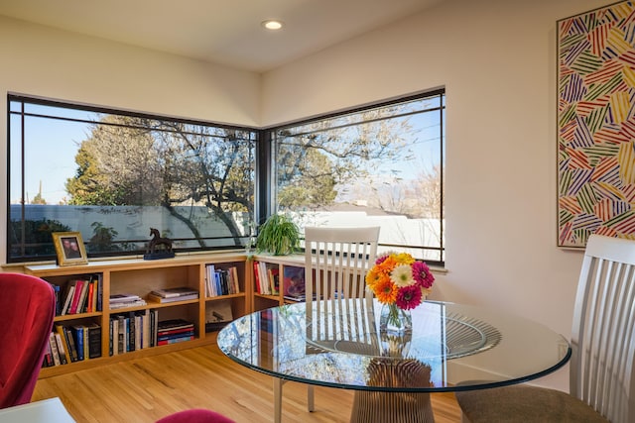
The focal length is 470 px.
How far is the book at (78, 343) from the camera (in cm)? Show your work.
Opposite edges: (78, 326), (79, 360)
Actual span ≈ 24.4 cm
Span in pixels = √((79 - 78)² + (360 - 326)²) = 34 px
Distance from the camera = focal length · actual span / span in pixels = 470 · 24.4 / 34 = 337.3 cm
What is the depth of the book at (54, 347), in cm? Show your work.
Opposite edges: (50, 333), (56, 365)
Actual span ≈ 23.5 cm
Span in pixels = √((56 - 50)² + (365 - 333)²) = 33 px
Distance from the camera = focal length · actual span / span in pixels = 470 · 23.5 / 33 = 334.7 cm
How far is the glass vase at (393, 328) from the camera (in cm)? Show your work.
Opposite edges: (395, 308), (395, 357)
Actual span ≈ 18.6 cm
Span in pixels = 357 - 308 = 49 px
Distance from the camera = focal length · actual span / span in pixels = 470 · 18.6 / 49 = 178.4 cm
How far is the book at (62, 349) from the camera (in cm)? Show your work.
Opposite edges: (57, 331), (66, 363)
Actual span ≈ 23.7 cm
Span in pixels = √((66 - 57)² + (363 - 331)²) = 33 px
Distance from the camera = focal length · actual span / span in pixels = 470 · 23.7 / 33 = 337.5 cm
